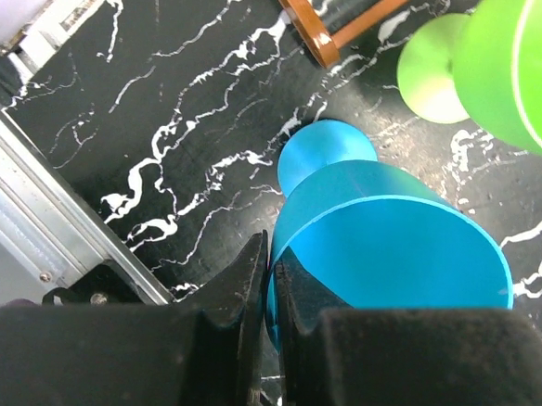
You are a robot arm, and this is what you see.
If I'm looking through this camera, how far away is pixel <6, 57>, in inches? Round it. About 12 inches from the camera.
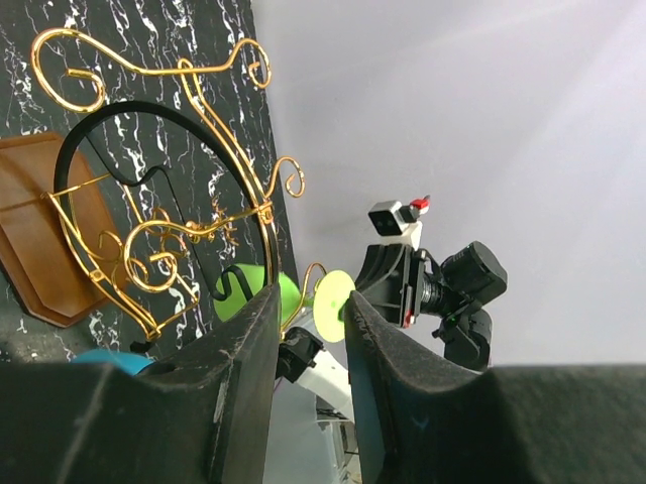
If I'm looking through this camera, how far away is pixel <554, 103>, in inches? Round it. About 27 inches from the camera.
